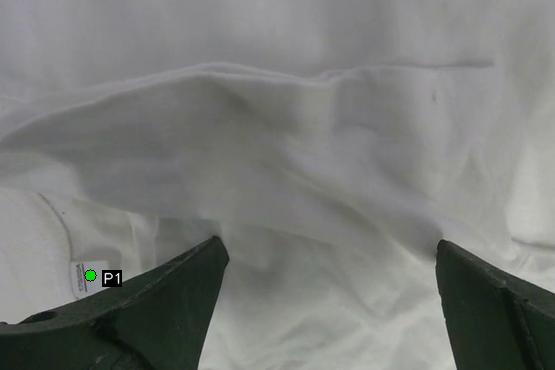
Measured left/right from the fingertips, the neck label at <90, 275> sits ninety-six millimetres left.
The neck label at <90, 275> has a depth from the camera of one hundred fifty millimetres.
